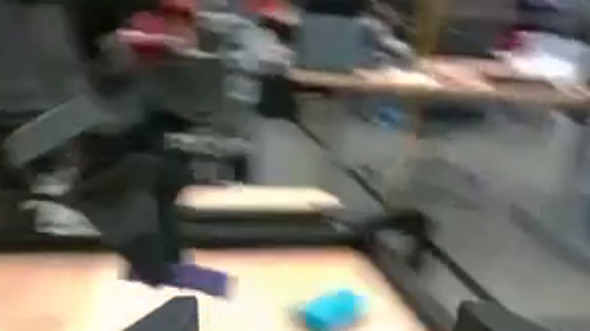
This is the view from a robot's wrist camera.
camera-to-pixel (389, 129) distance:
4.03 meters
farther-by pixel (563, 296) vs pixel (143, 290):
1.92 meters
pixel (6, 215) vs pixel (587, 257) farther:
Pixel (587, 257)
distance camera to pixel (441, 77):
2.43 meters
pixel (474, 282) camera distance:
2.49 meters
